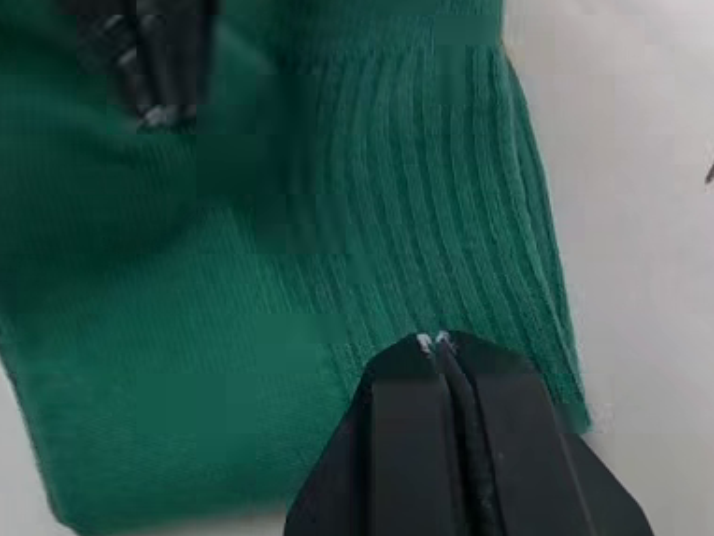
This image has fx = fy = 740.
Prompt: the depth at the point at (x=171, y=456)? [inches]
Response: It's 4.1 inches away.

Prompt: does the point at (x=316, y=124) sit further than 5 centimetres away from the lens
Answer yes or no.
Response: yes

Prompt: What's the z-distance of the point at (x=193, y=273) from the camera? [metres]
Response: I'd say 0.111 metres.

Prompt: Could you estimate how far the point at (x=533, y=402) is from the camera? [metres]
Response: Estimated at 0.072 metres.

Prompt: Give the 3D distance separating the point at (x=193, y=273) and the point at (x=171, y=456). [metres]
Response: Approximately 0.027 metres.

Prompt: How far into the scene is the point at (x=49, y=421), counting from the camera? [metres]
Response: Estimated at 0.108 metres.

